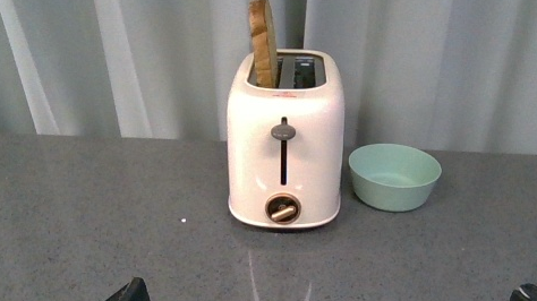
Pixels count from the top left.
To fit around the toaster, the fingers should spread 0.123 m.
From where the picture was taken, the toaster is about 0.437 m away.
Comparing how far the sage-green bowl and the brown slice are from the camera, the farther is the sage-green bowl.
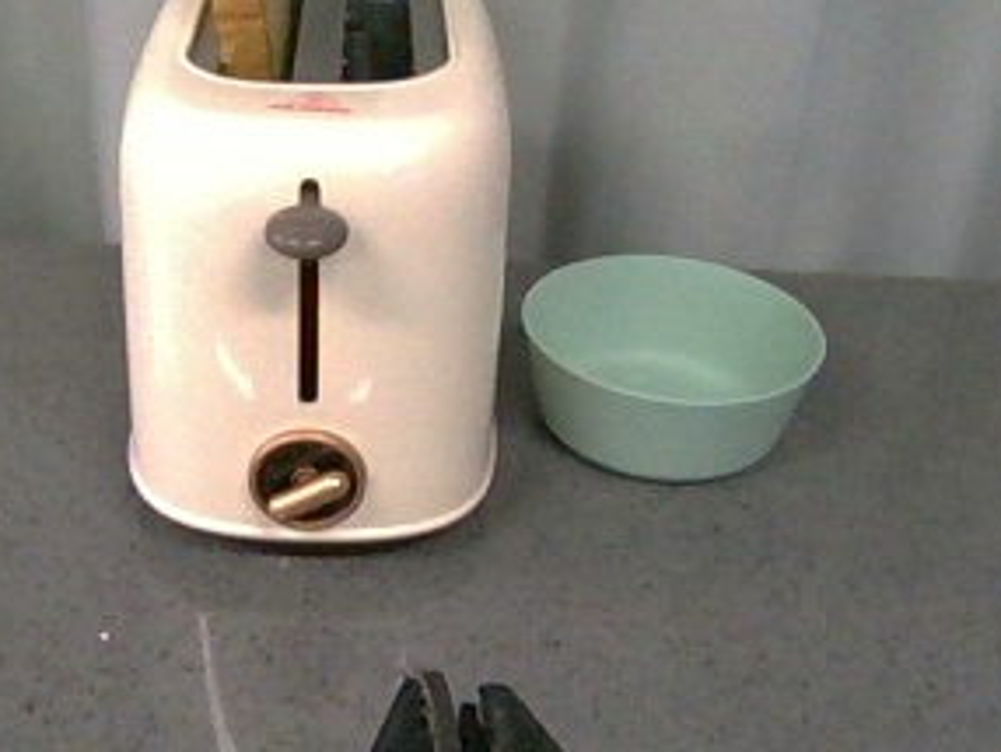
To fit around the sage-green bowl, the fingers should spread 0.113 m.
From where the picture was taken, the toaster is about 0.407 m away.
